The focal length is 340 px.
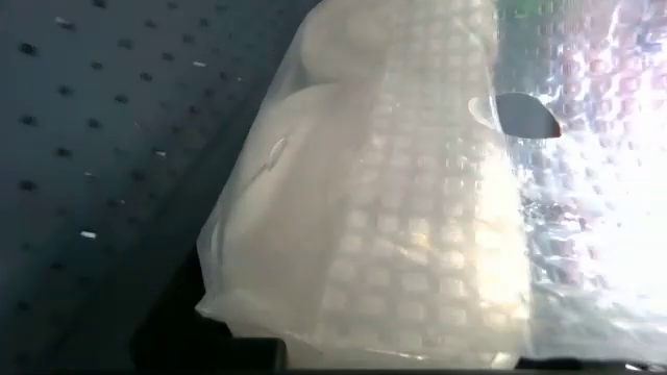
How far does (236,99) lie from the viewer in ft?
1.095

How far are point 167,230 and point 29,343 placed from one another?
99 mm

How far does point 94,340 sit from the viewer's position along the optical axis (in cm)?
21.9

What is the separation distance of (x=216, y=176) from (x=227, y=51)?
12.0 cm

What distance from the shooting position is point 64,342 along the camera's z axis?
0.220 m

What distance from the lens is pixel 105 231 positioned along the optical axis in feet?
0.775

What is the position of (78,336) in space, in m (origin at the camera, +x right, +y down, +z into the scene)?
(-0.162, 0.092, 0.221)

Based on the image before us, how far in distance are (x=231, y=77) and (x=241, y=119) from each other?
41mm

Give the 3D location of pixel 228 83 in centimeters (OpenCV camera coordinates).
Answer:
(-9.7, -10.5, 32.5)

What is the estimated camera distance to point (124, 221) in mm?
248

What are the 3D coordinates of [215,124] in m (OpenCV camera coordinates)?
(-0.107, -0.065, 0.317)

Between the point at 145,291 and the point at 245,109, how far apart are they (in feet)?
0.610

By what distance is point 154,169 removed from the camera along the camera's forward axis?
266mm

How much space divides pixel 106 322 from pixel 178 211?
0.288 ft

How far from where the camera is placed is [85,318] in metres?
0.228

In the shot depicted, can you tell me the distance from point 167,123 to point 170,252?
0.333 ft

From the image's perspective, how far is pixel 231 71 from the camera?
326mm

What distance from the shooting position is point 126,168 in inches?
9.62
